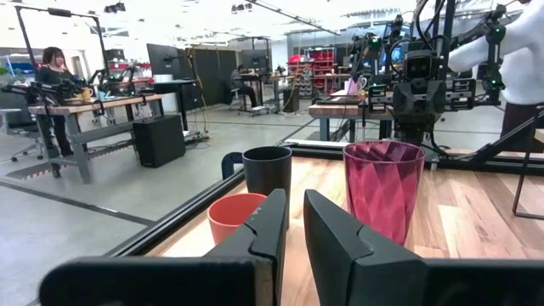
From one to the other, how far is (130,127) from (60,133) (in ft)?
2.322

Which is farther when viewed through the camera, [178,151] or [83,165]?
[178,151]

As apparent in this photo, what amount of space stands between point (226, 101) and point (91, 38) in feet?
8.096

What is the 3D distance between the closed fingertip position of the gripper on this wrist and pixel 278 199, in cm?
1.8

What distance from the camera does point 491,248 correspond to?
377 mm

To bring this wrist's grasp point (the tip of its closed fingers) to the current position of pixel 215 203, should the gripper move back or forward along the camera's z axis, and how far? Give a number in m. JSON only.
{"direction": "forward", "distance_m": 0.221}

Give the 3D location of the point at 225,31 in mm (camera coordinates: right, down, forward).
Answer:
(-910, -2353, 5179)

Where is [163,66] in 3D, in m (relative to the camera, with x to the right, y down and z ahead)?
(-1.604, -1.294, 3.987)

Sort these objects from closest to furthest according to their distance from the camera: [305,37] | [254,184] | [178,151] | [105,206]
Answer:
1. [254,184]
2. [105,206]
3. [178,151]
4. [305,37]

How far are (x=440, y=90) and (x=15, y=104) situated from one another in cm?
479.4

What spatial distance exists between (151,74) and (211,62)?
165.5 centimetres

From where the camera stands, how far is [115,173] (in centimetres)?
325.3

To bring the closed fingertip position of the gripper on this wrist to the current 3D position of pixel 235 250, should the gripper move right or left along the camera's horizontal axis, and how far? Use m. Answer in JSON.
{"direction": "left", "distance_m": 0.018}

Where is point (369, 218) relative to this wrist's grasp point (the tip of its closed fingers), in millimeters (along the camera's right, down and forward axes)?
(97, 51, 198)

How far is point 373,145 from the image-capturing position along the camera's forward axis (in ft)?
1.135

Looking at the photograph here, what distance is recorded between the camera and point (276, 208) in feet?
0.281

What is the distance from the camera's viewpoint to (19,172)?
337.2 centimetres

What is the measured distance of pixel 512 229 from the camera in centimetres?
41.7

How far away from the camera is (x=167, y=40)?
497.7 cm

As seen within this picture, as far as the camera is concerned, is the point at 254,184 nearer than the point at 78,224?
Yes

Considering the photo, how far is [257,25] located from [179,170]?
3.316m

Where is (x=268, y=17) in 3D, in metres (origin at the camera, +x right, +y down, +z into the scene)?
(-0.105, -2.544, 5.045)

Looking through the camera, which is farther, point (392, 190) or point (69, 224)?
point (69, 224)

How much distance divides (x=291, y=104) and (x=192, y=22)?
2.325 m

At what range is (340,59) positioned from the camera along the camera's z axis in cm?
503.5

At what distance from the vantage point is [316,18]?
16.026 feet

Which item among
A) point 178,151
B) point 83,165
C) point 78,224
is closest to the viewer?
point 78,224
